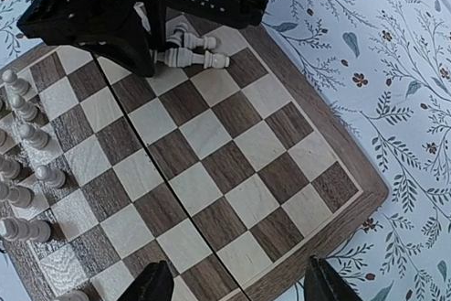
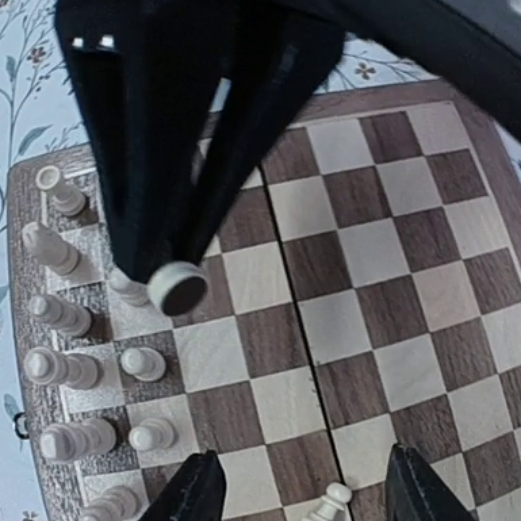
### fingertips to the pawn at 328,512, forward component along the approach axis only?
0.049 m

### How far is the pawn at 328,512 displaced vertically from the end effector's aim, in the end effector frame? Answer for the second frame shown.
0.103 m down

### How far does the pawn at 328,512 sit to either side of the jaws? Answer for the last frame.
0.013 m to the right

